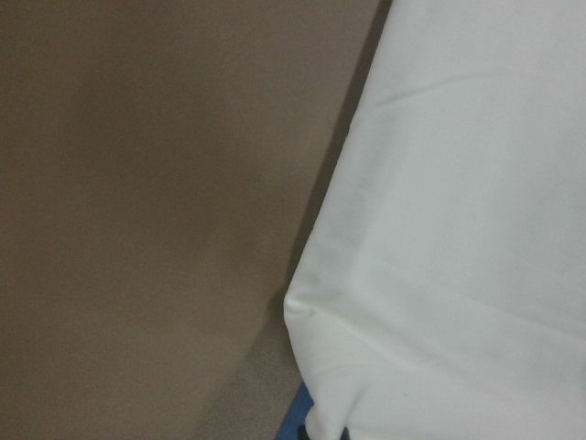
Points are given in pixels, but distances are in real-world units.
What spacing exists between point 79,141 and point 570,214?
0.217 m

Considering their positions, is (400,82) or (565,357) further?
(565,357)

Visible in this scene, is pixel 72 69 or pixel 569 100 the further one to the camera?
pixel 569 100

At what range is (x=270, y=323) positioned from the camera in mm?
186

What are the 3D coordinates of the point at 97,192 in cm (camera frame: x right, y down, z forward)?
(-7.7, -1.2, 16.6)

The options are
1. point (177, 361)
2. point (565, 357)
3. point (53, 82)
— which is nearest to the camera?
point (53, 82)

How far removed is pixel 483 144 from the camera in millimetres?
188

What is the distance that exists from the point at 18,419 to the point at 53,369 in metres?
0.025

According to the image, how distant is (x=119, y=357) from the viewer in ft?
0.578

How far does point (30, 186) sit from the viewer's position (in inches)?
6.38

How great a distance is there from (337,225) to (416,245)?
1.46 inches

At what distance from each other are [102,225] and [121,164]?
0.025 m

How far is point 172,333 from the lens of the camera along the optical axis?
179 mm

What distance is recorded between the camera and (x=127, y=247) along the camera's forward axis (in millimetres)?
171

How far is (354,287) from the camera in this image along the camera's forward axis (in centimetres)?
18.3

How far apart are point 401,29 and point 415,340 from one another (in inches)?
5.22

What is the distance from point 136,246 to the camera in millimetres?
172

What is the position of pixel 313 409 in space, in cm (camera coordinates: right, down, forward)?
(0.8, 7.5, 17.1)

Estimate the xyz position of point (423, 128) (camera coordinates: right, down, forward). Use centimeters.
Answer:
(5.6, -4.0, 18.2)

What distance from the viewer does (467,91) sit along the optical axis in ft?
0.602

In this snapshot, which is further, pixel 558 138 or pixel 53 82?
pixel 558 138

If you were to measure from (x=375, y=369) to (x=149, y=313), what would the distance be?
0.322 feet

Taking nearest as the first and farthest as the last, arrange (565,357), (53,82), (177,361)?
(53,82)
(177,361)
(565,357)
